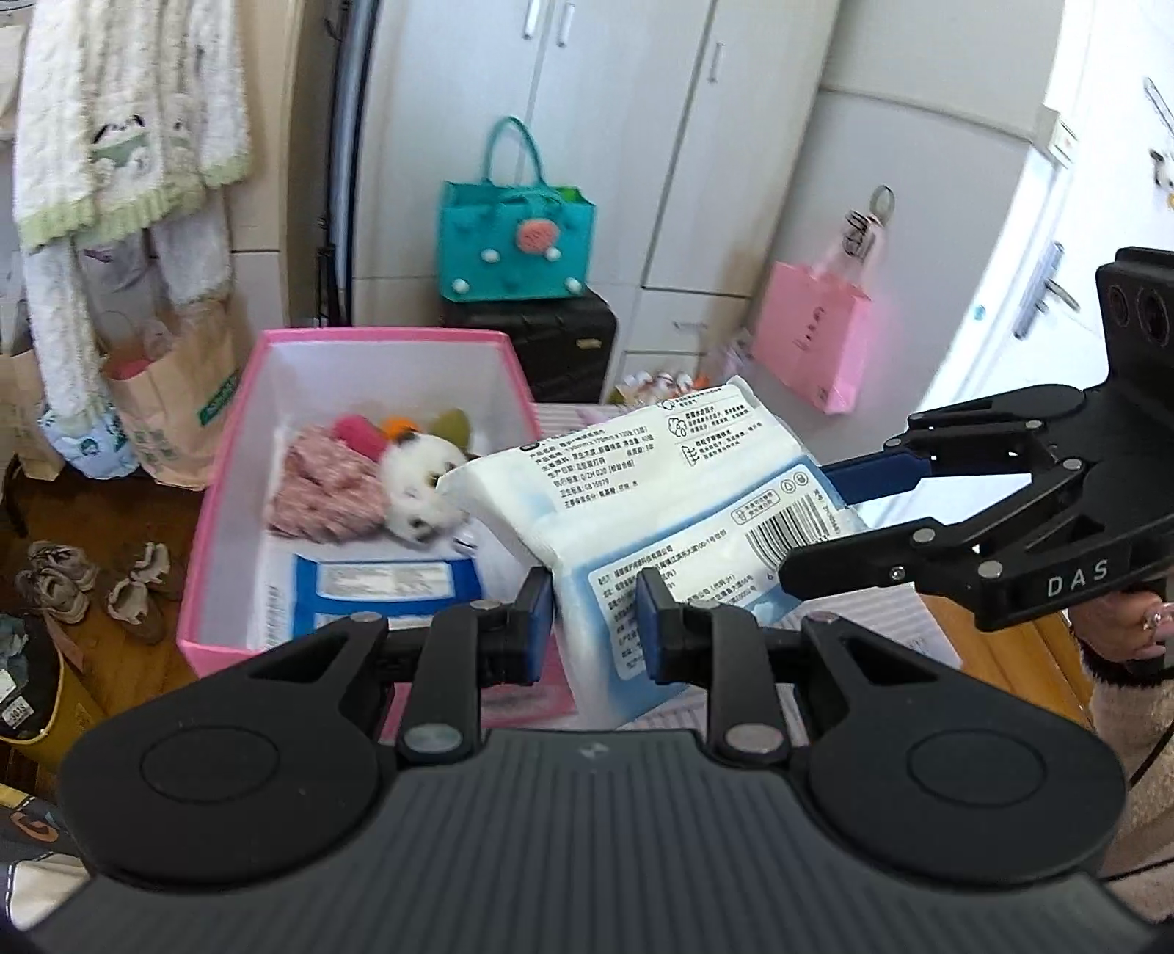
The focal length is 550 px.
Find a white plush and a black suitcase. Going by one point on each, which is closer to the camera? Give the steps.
White plush: pixel (413, 461), depth ~ 36.0 cm
Black suitcase: pixel (564, 339), depth ~ 108.2 cm
Depths: 36.0 < 108.2
Closer: white plush
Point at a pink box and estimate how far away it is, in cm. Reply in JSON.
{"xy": [303, 376], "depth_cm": 40.6}
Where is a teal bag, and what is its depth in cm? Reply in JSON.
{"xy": [507, 243], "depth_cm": 95.4}
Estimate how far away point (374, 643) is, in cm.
8.8
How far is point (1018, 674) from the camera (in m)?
1.15
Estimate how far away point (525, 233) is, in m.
0.94
